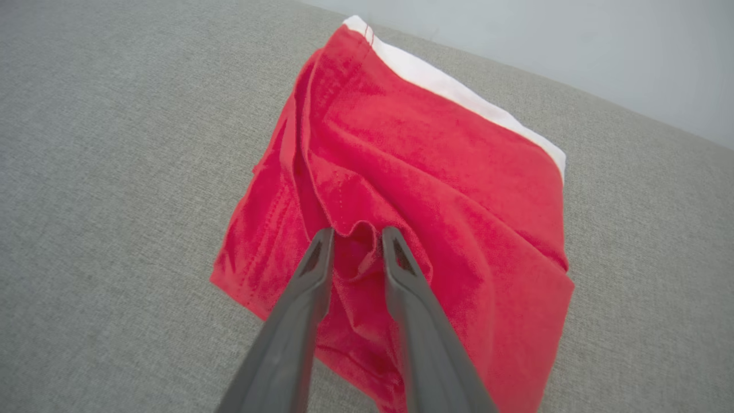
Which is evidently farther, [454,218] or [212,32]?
[212,32]

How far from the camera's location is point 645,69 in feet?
1.148

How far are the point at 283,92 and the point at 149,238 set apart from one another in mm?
134

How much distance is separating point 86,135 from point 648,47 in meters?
0.593

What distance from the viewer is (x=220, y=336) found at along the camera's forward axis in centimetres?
13.5

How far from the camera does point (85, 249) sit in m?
0.147

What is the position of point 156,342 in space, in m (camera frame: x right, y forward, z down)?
(-0.103, 0.133, 0.056)

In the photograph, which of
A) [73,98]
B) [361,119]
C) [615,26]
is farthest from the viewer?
[615,26]

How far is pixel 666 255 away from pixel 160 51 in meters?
0.403

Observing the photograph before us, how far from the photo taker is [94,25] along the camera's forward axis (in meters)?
0.233

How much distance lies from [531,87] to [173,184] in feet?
0.992

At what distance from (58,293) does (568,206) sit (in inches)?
11.99

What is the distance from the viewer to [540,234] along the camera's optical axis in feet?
0.425

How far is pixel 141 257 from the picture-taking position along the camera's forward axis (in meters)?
0.147

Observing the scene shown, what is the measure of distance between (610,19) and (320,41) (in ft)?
1.205

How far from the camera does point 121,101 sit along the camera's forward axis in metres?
0.190

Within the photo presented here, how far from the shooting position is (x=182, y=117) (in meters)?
0.187

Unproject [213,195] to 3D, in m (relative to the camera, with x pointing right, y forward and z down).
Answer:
(-0.091, 0.163, -0.019)

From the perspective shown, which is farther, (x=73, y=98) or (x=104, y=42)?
(x=104, y=42)

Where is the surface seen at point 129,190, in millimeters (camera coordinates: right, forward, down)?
(-141, 161, -22)

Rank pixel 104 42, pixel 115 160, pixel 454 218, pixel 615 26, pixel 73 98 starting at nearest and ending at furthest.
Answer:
pixel 454 218 < pixel 115 160 < pixel 73 98 < pixel 104 42 < pixel 615 26

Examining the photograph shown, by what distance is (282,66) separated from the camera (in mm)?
222

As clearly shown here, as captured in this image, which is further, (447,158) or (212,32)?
(212,32)
